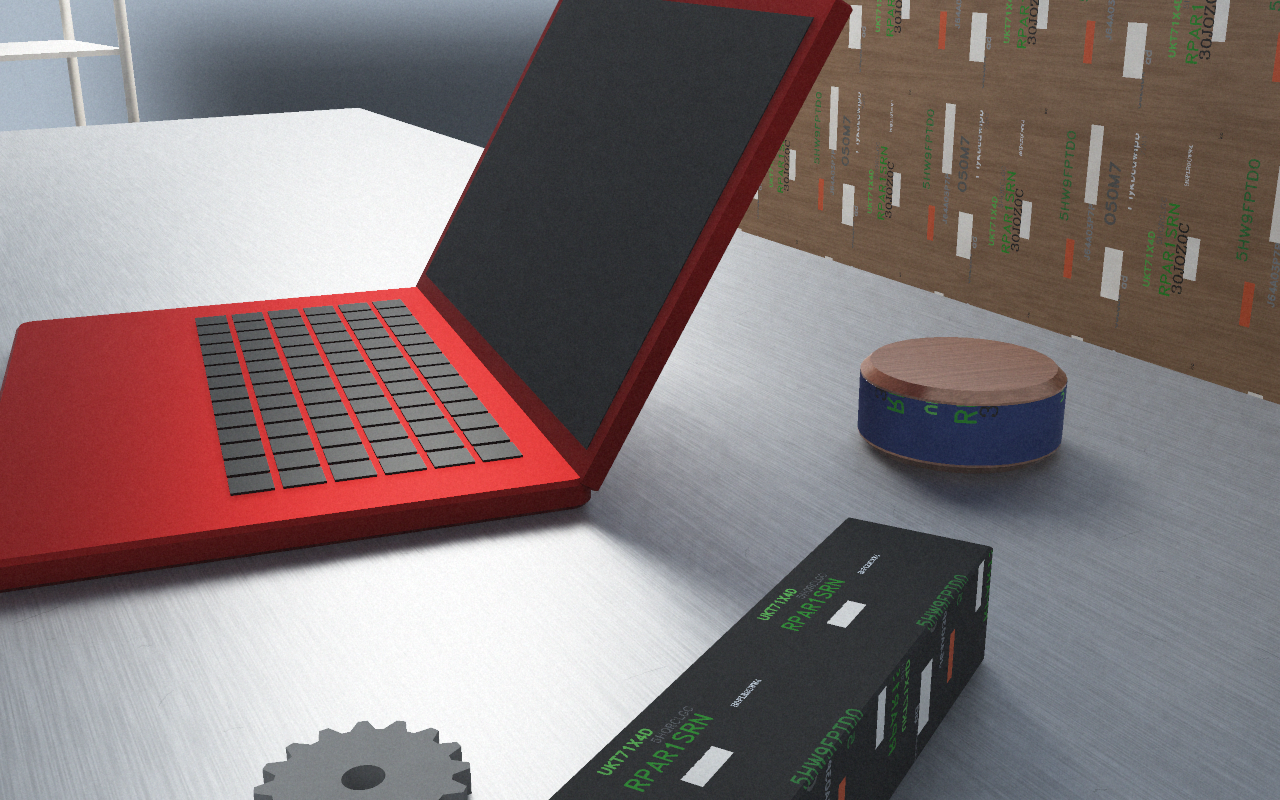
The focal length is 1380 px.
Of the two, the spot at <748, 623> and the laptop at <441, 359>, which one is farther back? Between the spot at <748, 623> and the laptop at <441, 359>, the one lying at greater depth is the laptop at <441, 359>.
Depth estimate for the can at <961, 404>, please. The range from the camera to the can at <961, 404> is 54.1 cm.
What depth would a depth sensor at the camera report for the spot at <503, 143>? From where the picture was taken, the spot at <503, 143> is about 76.9 cm away.
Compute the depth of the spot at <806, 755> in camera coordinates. The spot at <806, 755> has a depth from the camera of 29.8 cm.
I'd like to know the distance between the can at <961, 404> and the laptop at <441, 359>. A straight line from the can at <961, 404> to the laptop at <441, 359> would be 25.5 cm long.
